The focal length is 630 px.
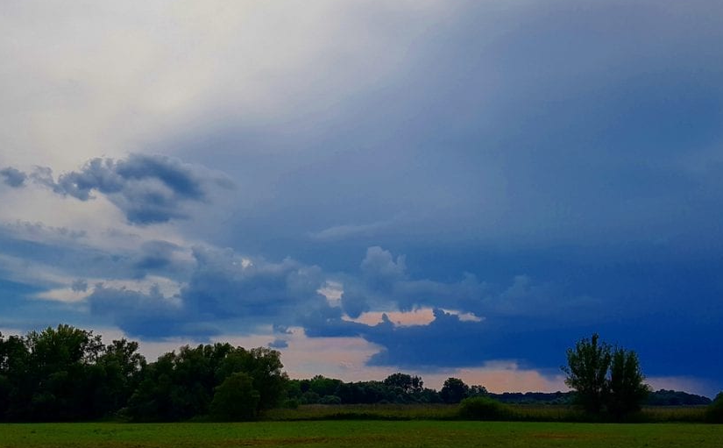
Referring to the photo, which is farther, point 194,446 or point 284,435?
point 284,435

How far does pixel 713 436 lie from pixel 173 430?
2017 inches

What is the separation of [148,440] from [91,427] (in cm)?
3102

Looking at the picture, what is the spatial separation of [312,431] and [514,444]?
24.0 meters

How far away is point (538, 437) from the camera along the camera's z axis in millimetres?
54126

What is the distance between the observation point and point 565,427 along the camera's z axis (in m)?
73.6

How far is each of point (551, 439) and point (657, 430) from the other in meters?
19.3

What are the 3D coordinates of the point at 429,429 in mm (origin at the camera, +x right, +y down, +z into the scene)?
(7113, 21366, 64509)

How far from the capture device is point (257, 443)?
47571mm

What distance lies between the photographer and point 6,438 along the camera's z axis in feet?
171

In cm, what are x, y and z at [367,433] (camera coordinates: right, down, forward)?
(59, 1950, 5783)

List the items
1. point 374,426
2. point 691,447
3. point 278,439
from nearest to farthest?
point 691,447 → point 278,439 → point 374,426

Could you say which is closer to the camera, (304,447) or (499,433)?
(304,447)

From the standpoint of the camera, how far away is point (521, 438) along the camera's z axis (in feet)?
169

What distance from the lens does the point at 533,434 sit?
57.6 metres

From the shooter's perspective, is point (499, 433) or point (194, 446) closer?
point (194, 446)

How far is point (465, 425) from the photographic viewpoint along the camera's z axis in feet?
241

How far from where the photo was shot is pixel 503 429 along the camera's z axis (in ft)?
216

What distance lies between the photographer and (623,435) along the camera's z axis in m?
55.9

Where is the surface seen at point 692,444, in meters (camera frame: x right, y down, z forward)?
(24.20, 16.13, 44.76)

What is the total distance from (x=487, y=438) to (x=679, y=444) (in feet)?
47.0

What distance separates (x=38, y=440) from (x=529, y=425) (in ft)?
178

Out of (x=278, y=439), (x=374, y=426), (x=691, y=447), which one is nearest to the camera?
(x=691, y=447)
